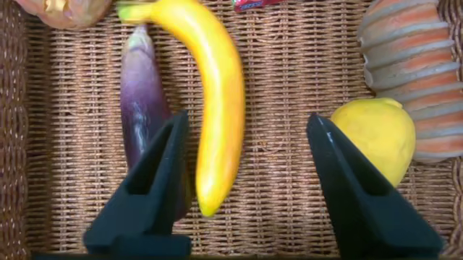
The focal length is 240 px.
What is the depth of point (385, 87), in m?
0.187
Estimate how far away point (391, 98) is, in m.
0.184
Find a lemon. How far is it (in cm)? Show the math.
Position in the image: (376, 137)
Opposite edges: (354, 100), (411, 160)
Span in the image = √((411 - 354)² + (160 - 100)²) = 83 px
Actual span ≈ 5.4 cm
Distance from the camera = focal length × actual span / span in the image = 240 × 5.4 / 83 = 15.6 cm
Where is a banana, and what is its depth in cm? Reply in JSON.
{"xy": [216, 108], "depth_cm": 16.9}
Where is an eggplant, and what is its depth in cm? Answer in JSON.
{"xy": [145, 94], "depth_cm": 16.7}
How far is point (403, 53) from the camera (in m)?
0.177
